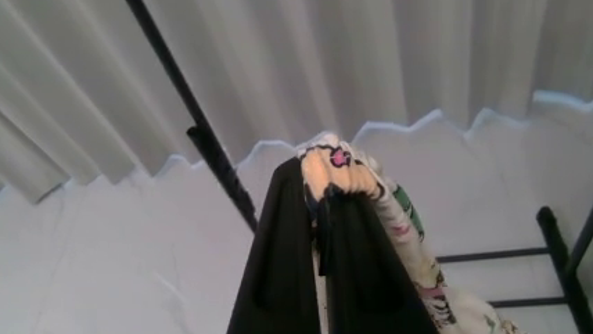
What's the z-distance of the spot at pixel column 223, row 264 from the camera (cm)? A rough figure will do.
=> Roughly 146 cm from the viewpoint.
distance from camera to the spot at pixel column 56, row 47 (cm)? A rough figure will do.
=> That's 135 cm.
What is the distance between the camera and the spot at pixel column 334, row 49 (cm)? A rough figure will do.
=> Close to 139 cm.
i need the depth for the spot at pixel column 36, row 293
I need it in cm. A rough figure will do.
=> Roughly 157 cm.
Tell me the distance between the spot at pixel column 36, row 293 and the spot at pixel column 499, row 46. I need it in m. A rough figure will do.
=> My estimate is 1.76 m.
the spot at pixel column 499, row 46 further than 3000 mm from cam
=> No.
